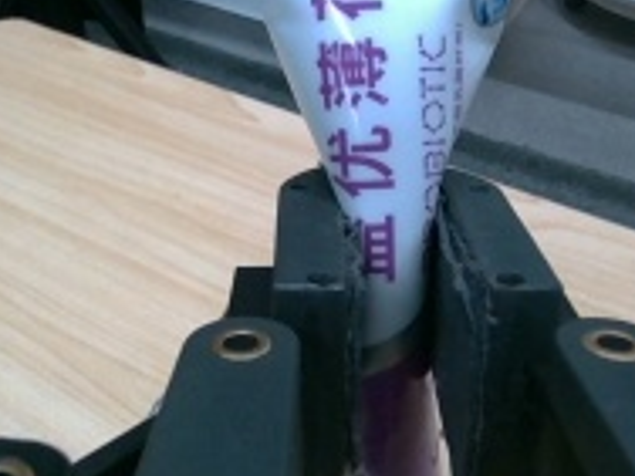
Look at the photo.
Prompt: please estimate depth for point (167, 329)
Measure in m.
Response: Looks like 0.298 m.

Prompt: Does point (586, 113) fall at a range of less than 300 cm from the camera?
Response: yep

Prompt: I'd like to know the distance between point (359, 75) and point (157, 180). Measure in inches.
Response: Close to 11.5 in.

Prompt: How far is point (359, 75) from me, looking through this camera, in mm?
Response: Its depth is about 85 mm.

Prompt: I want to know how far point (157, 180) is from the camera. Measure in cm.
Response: About 36.3 cm from the camera.

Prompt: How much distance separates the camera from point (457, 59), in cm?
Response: Maybe 8.6 cm.

